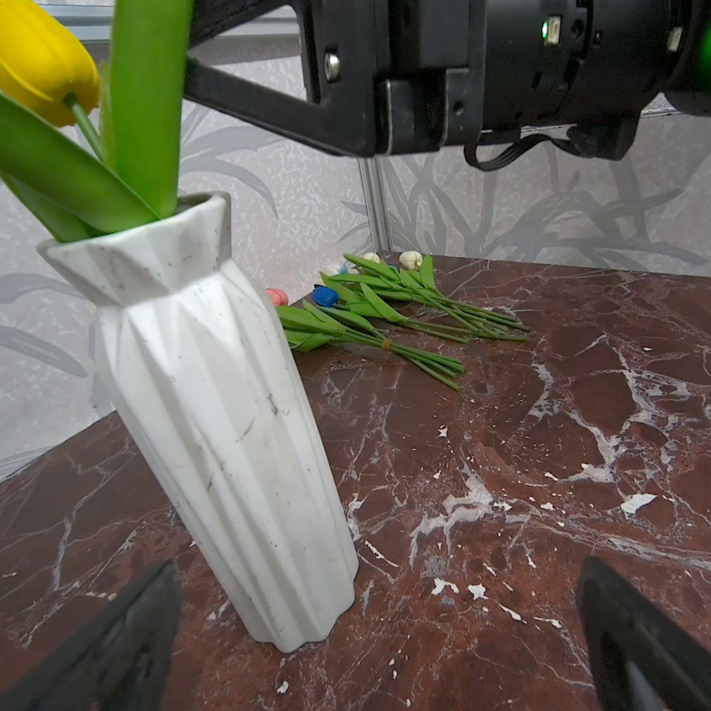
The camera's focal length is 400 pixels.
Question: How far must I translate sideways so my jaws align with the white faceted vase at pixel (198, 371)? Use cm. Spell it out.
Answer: Left by seven centimetres

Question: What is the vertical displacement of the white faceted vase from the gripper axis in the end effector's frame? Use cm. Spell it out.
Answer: Up by one centimetre

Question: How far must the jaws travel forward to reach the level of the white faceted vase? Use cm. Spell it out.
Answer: Eight centimetres

